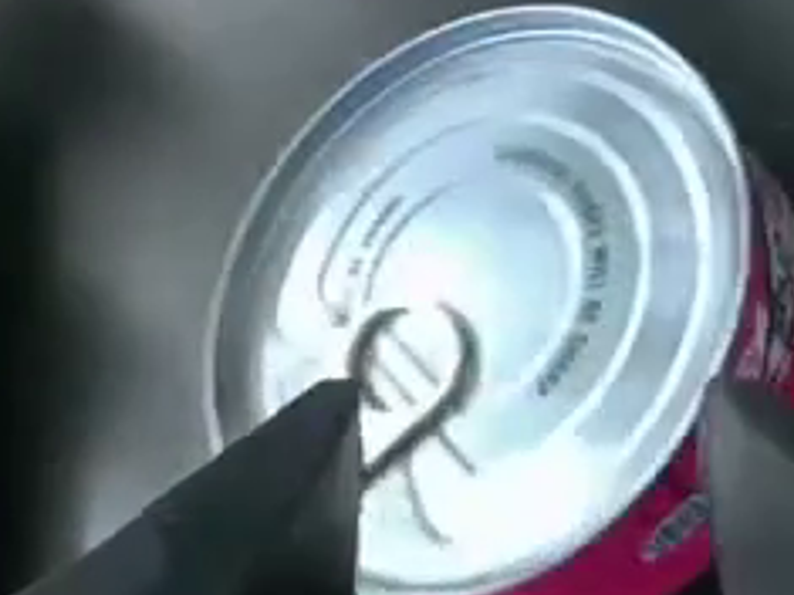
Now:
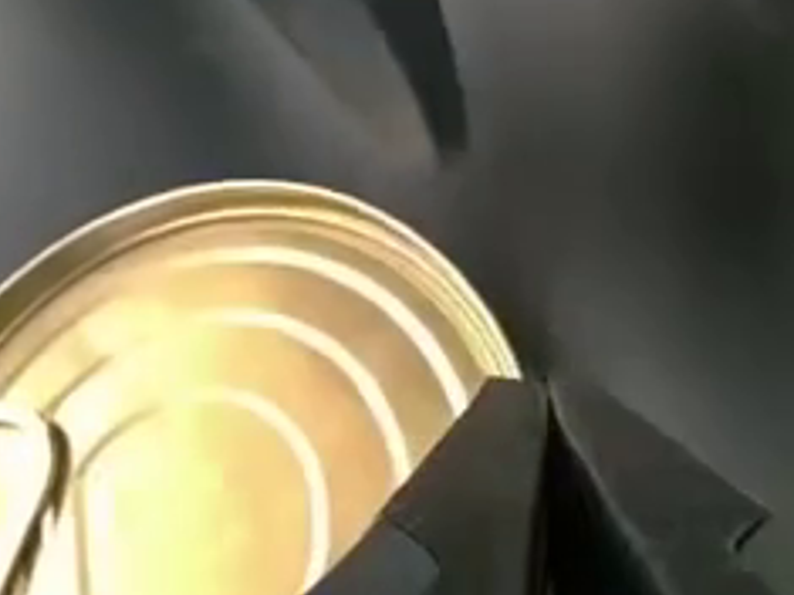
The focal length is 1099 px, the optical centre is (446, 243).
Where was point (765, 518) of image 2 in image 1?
on the gripper
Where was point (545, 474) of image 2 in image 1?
on the gripper
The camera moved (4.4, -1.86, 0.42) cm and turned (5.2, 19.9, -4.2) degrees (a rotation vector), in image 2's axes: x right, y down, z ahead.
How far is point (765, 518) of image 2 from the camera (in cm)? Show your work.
Same point in image 1: it moves with the camera, so can't triangulate
Estimated depth ≈ 7.5 cm
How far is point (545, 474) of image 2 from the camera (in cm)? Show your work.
Same point in image 1: it moves with the camera, so can't triangulate
Estimated depth ≈ 8.6 cm
